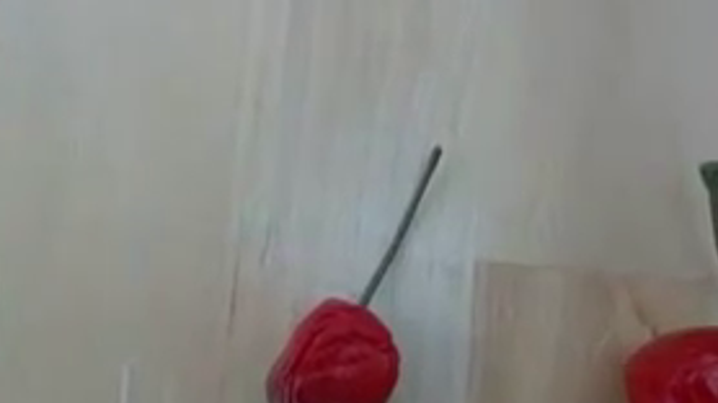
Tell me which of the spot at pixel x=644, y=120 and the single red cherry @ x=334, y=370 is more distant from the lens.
The spot at pixel x=644, y=120
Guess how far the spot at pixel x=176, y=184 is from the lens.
Approx. 0.144 meters
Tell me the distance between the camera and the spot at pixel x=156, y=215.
Approx. 0.142 meters
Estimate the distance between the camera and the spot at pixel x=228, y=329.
Approx. 0.141 meters
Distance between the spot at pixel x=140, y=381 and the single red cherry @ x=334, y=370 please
Approx. 0.035 meters
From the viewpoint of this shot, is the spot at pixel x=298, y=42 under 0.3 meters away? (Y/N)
Y
